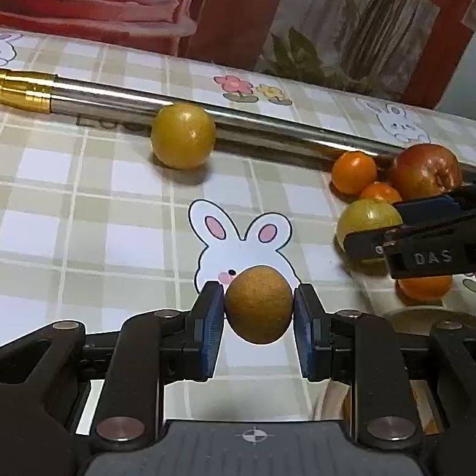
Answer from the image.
<question>If the robot grabbed the brown fruit at 259,305 when it meant to grab the yellow-green fruit at 183,136, did it err to the left or right?</question>
<answer>right</answer>
<question>If they were exactly equal in size, which would fill more of the frame: the brown fruit at 259,305 or the yellow-green fruit at 183,136?</question>
<answer>the brown fruit</answer>
<question>To push the yellow-green fruit at 183,136 toward the brown fruit at 259,305, which side of the yellow-green fruit at 183,136 does my hand go on, right or left, from the camera's view?</question>
<answer>left</answer>
<question>Judging sizes from this photo as if everything were the same distance away, would you overestimate or underestimate the size of the yellow-green fruit at 183,136 relative to the brown fruit at 259,305?</question>
<answer>underestimate</answer>
